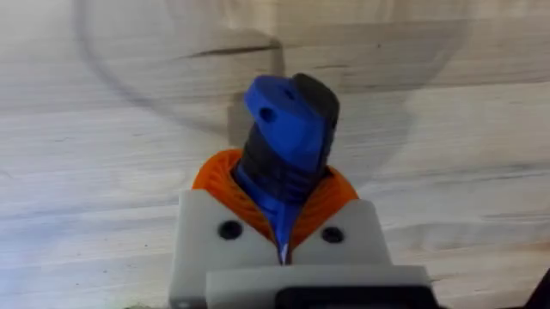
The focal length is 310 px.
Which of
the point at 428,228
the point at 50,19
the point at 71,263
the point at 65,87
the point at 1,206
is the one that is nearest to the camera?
the point at 50,19

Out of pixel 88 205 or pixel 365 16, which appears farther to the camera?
pixel 88 205

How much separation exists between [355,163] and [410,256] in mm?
150

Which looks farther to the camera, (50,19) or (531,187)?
(531,187)

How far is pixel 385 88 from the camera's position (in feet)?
0.717

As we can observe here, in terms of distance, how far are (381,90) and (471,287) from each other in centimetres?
30.8

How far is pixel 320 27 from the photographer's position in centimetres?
18.9

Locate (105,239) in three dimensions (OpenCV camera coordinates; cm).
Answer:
(-14.8, 7.7, 26.9)

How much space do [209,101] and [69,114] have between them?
90 mm

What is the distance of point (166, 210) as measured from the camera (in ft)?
0.849

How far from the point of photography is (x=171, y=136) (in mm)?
221

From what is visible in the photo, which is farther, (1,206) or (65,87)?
(1,206)

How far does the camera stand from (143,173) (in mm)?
236

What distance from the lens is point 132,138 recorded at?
0.715 feet

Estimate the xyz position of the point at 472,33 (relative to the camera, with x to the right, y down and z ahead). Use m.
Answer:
(0.125, -0.075, 0.202)

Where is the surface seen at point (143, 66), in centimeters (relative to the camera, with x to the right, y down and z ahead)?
(-8.2, -5.1, 19.1)

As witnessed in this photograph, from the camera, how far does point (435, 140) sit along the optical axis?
250mm

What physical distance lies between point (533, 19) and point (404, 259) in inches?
9.55

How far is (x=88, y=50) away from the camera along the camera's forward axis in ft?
0.596

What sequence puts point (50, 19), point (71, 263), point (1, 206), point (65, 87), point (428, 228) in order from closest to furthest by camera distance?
1. point (50, 19)
2. point (65, 87)
3. point (1, 206)
4. point (71, 263)
5. point (428, 228)

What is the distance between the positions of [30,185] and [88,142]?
2.41 inches

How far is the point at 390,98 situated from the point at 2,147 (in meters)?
0.268

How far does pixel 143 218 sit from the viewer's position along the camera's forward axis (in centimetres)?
26.1
